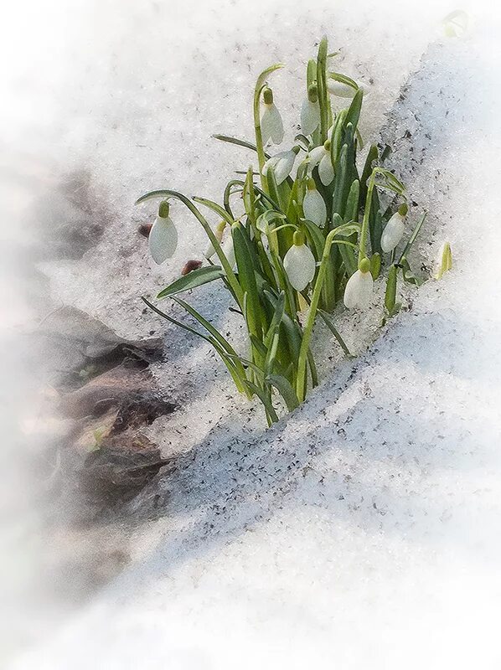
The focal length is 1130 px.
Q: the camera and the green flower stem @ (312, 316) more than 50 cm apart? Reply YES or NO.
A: NO.
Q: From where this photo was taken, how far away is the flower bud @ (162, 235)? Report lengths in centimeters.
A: 40.6 cm.
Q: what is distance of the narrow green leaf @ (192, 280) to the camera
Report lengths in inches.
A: 16.7 in.
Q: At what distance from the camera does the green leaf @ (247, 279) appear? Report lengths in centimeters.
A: 42.3 cm.
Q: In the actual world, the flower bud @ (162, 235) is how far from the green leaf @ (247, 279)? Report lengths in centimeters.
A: 3.8 cm.
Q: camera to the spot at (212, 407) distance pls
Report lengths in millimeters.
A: 474 mm.
